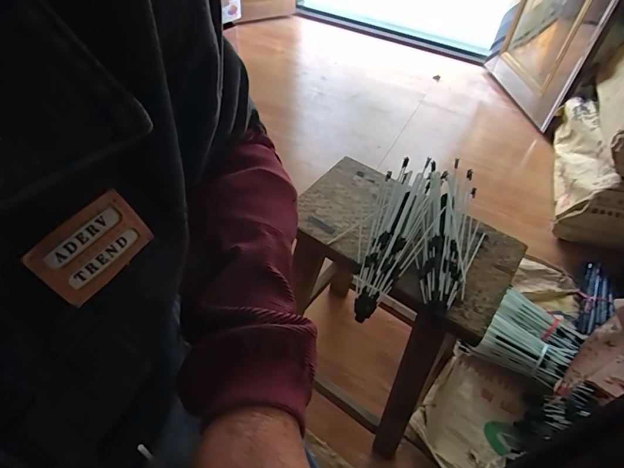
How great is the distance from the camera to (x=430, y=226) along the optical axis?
2.220 ft

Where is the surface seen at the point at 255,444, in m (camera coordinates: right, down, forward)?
(-0.024, 0.091, 0.179)

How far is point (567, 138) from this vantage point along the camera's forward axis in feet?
5.372

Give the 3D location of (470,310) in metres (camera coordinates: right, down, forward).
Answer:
(0.236, 0.114, 0.617)

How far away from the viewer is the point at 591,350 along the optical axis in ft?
1.337

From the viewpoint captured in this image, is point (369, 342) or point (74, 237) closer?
point (74, 237)

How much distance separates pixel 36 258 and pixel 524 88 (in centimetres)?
232.8

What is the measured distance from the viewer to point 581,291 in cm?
124.8

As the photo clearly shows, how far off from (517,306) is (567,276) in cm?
31.8

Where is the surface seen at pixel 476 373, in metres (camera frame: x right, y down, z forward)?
(0.433, 0.368, 1.088)

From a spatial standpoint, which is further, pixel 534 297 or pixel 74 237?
pixel 534 297

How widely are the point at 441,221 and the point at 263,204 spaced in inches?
18.27

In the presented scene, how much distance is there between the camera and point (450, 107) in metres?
2.053

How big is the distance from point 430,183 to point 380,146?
1138 millimetres

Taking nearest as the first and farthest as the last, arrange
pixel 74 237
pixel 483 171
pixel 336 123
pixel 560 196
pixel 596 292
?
pixel 74 237, pixel 596 292, pixel 560 196, pixel 483 171, pixel 336 123

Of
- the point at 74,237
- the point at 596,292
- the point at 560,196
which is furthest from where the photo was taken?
the point at 560,196

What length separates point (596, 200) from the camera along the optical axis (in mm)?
1271

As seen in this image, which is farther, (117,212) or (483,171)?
(483,171)

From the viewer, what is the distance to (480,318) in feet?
1.994

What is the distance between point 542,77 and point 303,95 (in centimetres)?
111.5

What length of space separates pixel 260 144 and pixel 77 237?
0.552 ft

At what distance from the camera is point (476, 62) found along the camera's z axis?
2379 millimetres

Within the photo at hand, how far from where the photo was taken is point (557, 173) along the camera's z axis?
1631mm
